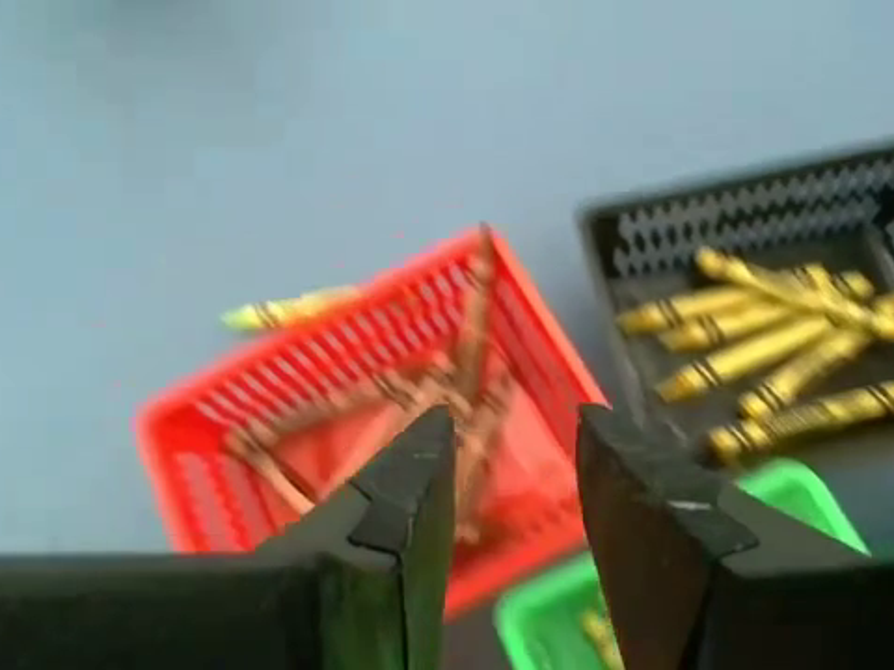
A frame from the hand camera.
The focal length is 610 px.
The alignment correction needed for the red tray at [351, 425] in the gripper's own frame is 2.3 in to the left and 3.0 in down.
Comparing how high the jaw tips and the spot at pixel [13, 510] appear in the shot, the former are higher.
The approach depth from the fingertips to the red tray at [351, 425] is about 5.6 in.
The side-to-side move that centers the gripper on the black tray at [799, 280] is 5.4 in to the right.
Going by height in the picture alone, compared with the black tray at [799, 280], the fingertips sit lower.
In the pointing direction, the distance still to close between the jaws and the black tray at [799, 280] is 6.3 in.
